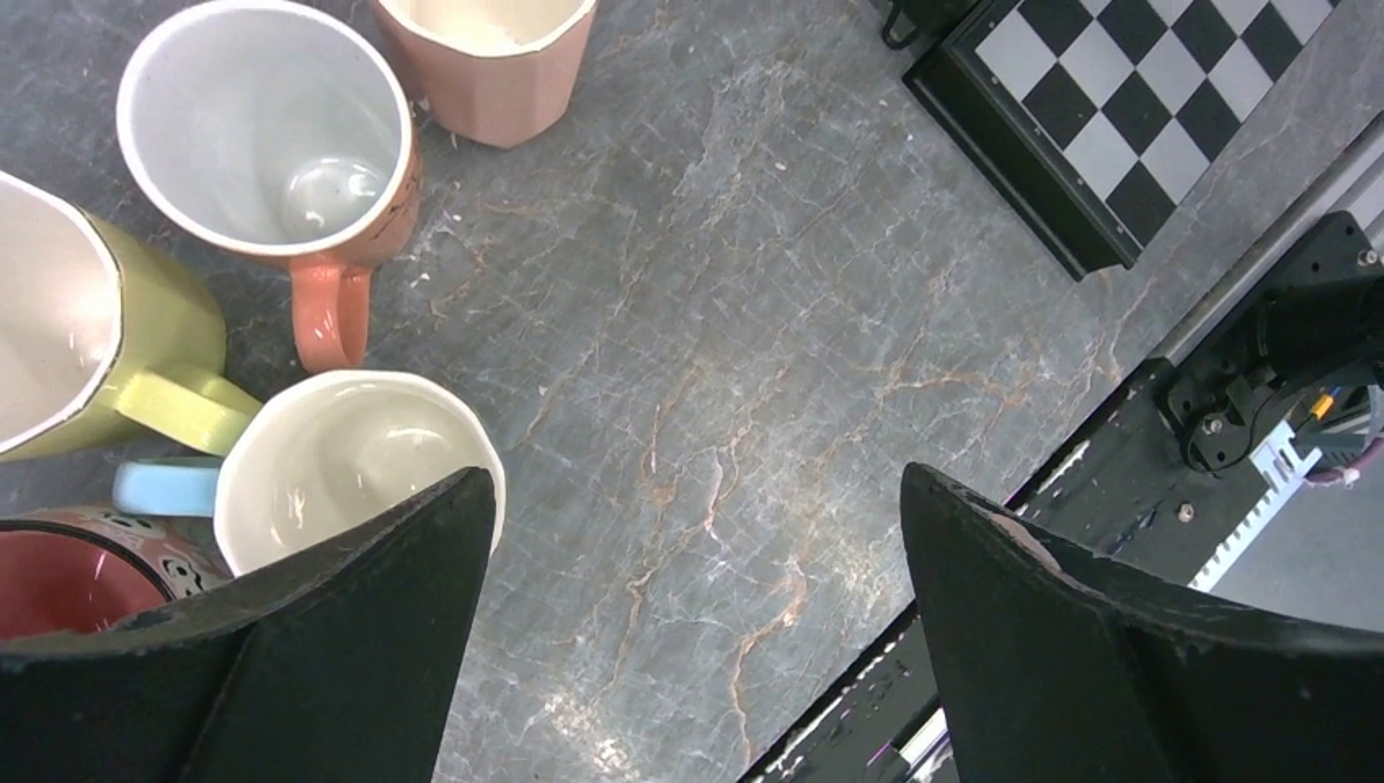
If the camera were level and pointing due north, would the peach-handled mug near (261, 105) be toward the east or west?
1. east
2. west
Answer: 2
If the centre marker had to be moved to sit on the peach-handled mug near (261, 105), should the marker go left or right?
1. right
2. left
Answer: 2
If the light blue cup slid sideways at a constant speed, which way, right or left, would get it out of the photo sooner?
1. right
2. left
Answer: 2
